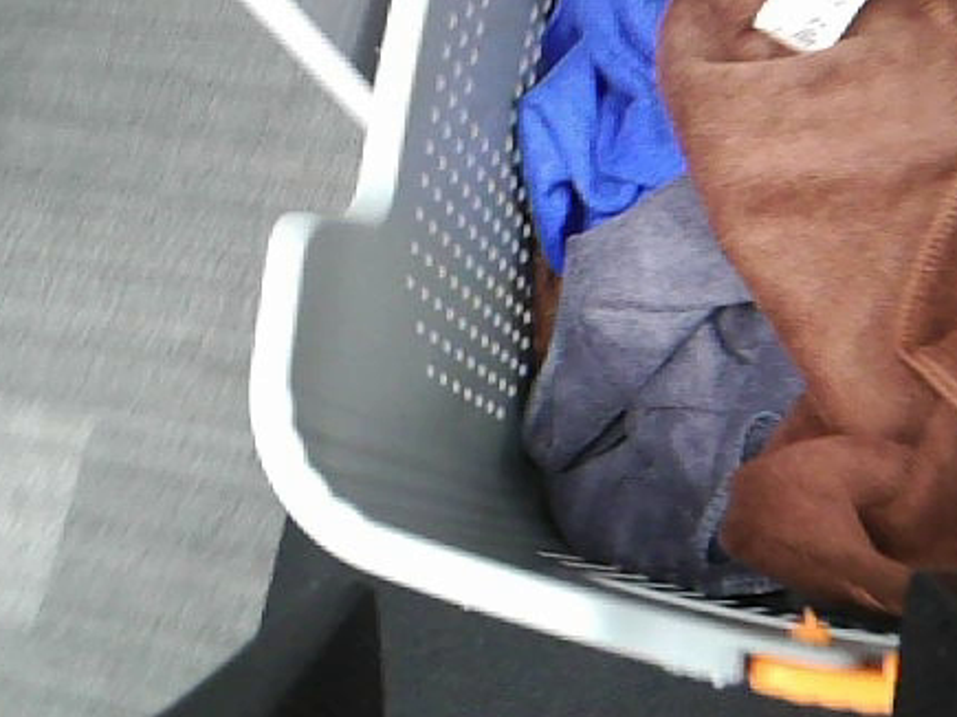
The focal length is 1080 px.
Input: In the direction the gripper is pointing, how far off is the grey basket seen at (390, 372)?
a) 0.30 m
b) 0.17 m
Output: b)
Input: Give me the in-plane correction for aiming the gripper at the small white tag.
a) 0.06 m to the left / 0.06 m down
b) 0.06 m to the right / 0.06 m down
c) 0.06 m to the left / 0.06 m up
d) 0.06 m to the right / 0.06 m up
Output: d)
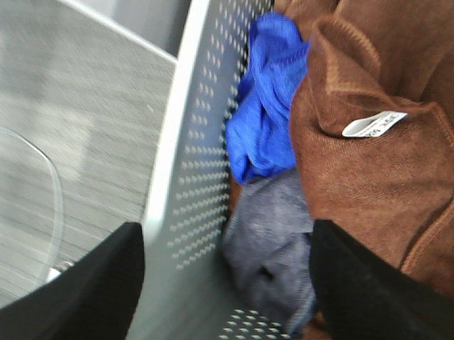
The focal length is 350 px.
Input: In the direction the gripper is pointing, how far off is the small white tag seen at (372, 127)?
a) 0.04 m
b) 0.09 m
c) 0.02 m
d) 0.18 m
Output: b)
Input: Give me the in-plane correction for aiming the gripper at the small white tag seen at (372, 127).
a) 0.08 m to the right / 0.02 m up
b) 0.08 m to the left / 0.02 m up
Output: a)
